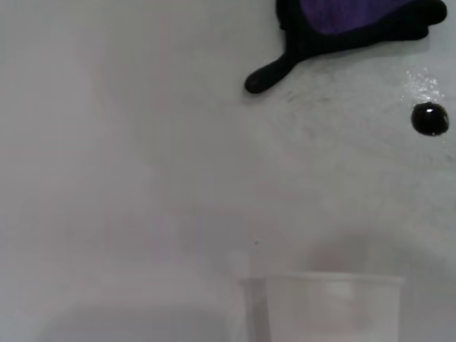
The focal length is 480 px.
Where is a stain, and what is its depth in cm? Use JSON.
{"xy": [431, 119], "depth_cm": 33.0}
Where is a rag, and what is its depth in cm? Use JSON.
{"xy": [352, 2], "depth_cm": 35.7}
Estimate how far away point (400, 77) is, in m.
0.343
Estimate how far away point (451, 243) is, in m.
0.303
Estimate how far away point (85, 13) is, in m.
0.391
